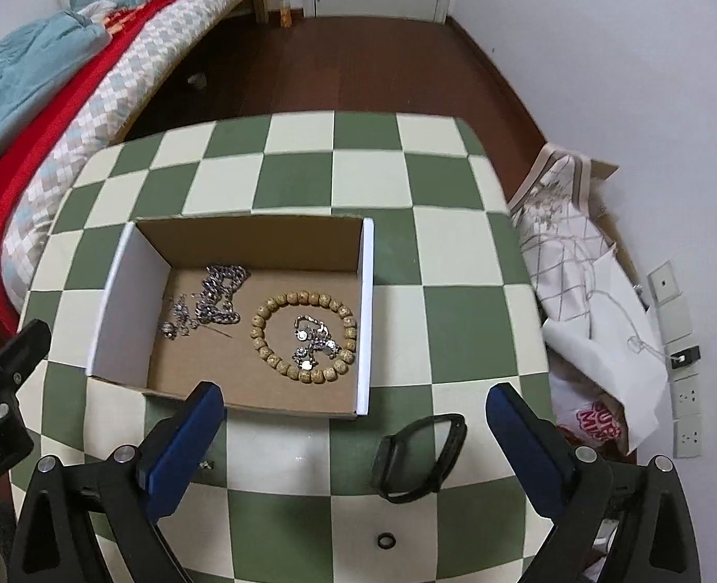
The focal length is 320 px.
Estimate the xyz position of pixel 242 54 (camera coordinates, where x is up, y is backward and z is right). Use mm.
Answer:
(1256, -1279, -609)

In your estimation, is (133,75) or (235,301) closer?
(235,301)

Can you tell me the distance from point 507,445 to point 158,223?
0.249m

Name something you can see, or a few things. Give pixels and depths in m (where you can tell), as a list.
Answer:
- bed (70,75)
- open cardboard box (368,305): 0.177 m
- green-and-cream checked table (304,169): 0.312 m
- black wristband (416,459): 0.207 m
- small black ring (386,540)
- heavy silver chain (218,294)

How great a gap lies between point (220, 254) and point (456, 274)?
19.7 centimetres

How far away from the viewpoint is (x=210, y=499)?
0.185 metres

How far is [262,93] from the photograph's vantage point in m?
1.095

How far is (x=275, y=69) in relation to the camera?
1.190m

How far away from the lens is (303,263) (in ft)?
0.828

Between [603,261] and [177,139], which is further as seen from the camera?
[603,261]

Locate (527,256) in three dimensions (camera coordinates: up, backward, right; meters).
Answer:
(0.075, -0.620, 0.362)

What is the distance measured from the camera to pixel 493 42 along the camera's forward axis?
3.719 ft

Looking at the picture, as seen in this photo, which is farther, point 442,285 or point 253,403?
point 442,285

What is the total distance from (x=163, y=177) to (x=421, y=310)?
0.317 m

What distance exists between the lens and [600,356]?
0.447m

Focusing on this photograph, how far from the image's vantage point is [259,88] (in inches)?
43.77

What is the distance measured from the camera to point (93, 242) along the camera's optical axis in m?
0.270

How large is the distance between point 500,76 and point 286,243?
4.965ft
